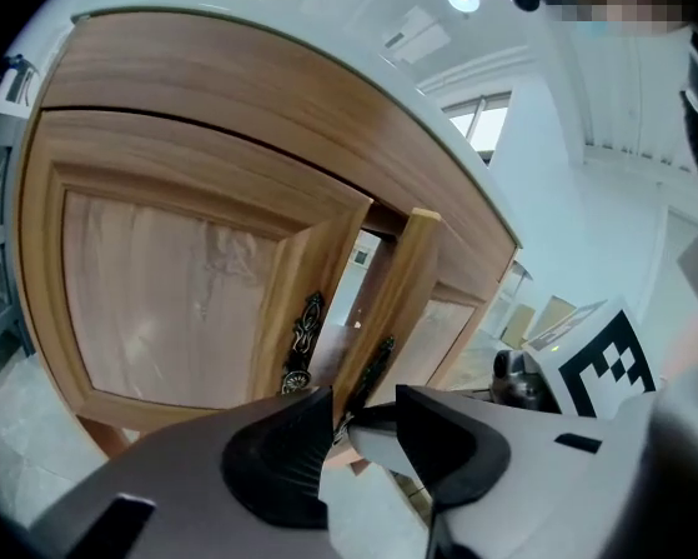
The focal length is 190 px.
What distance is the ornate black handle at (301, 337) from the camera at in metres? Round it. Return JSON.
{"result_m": 0.14}
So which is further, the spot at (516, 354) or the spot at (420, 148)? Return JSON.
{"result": "spot at (420, 148)"}
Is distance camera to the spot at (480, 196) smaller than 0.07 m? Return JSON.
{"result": false}
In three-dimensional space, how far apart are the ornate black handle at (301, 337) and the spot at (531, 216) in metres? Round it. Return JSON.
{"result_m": 2.68}
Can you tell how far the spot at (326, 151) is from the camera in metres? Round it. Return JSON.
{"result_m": 0.11}
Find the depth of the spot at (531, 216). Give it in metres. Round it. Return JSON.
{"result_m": 1.57}
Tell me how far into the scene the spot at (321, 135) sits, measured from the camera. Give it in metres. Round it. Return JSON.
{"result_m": 0.10}
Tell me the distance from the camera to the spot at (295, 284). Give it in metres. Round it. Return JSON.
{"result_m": 0.13}
